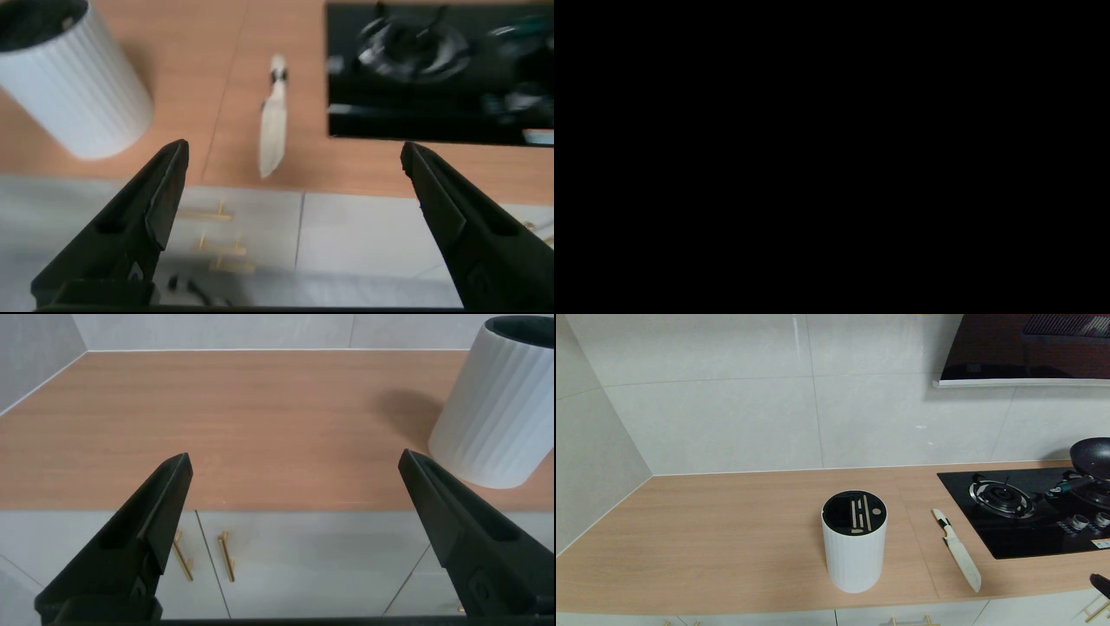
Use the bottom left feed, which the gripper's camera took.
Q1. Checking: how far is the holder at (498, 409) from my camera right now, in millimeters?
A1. 332 mm.

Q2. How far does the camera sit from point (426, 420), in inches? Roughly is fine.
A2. 21 in.

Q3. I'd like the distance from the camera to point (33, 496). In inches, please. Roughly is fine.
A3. 15 in.

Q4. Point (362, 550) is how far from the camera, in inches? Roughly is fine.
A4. 18 in.

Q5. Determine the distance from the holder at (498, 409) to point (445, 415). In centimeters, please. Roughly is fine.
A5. 8 cm.

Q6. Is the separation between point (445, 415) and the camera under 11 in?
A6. No.

